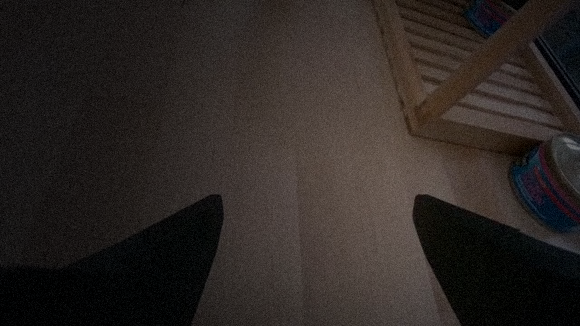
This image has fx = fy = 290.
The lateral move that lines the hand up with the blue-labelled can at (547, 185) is 20.4 centimetres right.
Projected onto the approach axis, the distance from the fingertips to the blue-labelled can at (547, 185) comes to 12.4 centimetres.
